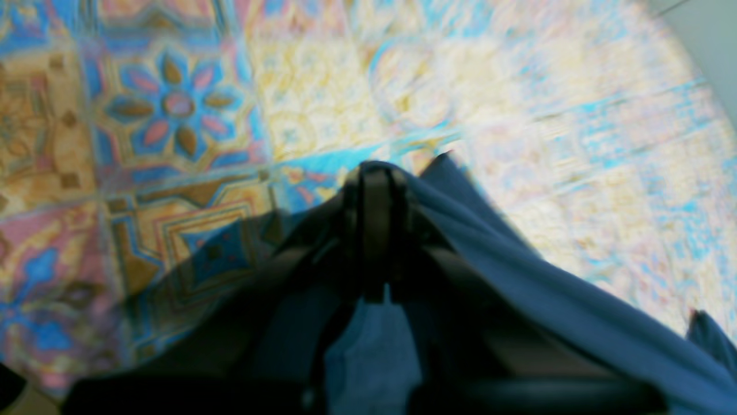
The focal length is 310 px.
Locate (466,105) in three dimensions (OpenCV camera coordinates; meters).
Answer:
(0.086, -0.099, 0.294)

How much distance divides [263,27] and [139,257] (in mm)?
176

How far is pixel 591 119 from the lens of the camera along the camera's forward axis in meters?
0.386

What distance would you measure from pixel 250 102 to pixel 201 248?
0.328ft

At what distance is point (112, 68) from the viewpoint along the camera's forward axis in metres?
0.181

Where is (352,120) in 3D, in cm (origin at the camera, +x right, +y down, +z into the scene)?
(-1.7, -6.9, 23.8)

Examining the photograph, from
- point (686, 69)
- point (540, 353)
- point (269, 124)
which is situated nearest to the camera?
point (540, 353)

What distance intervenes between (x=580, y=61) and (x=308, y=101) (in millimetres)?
381

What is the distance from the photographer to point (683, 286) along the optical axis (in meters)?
0.404

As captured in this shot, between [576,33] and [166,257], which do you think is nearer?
[166,257]

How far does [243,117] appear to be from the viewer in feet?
0.672

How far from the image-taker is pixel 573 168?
0.349 meters

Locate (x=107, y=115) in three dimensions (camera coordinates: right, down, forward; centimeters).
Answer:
(-15.1, -5.4, 17.5)

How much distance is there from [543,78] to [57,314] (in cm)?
45.3

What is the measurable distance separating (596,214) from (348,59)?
316 mm

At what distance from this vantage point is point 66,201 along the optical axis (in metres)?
0.159

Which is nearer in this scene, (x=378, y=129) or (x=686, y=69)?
(x=378, y=129)

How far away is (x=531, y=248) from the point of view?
0.963 ft

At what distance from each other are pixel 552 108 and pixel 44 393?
0.459 metres

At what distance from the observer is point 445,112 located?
0.281 m

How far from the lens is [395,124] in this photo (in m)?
0.255

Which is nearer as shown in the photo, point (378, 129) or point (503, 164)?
point (378, 129)

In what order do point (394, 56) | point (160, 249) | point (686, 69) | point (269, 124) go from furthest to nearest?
point (686, 69)
point (394, 56)
point (269, 124)
point (160, 249)
